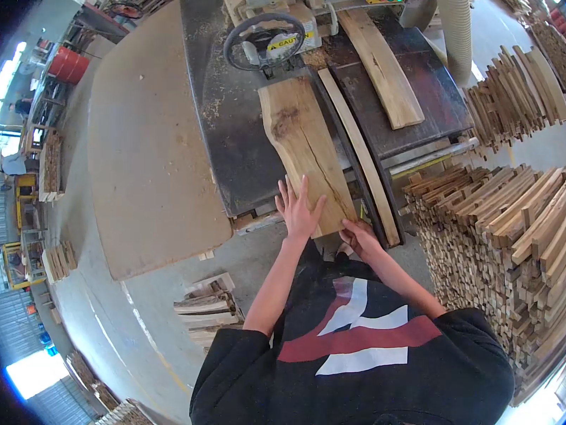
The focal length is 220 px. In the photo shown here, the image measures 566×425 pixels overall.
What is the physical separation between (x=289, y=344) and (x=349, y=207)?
389mm

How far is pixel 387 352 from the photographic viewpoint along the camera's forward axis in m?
0.213

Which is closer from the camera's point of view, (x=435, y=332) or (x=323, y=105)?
(x=435, y=332)

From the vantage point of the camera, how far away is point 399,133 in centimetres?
55.3

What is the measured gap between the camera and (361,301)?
1.250ft

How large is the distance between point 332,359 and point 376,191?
16.28 inches

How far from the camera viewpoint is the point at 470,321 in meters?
0.242

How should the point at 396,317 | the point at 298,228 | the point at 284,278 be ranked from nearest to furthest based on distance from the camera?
1. the point at 396,317
2. the point at 284,278
3. the point at 298,228

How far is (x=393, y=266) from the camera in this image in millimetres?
464

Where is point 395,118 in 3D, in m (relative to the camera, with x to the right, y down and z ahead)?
(0.314, -0.266, 0.515)

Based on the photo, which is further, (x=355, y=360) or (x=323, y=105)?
(x=323, y=105)

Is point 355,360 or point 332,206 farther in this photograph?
point 332,206

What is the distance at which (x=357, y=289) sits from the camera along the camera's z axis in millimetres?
406

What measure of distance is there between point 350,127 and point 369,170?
4.84 inches

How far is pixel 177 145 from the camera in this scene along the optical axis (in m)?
0.691

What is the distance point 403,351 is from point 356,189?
1.486ft

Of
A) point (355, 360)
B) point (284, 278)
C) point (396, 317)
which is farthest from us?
point (284, 278)

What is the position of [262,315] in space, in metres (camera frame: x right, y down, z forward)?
(-0.049, 0.228, 0.447)

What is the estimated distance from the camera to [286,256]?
53.7 cm

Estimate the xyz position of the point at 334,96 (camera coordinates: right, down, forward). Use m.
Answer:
(0.137, -0.316, 0.521)

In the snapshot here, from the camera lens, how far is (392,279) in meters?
0.448

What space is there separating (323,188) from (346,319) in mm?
350

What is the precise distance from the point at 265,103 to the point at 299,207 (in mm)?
320
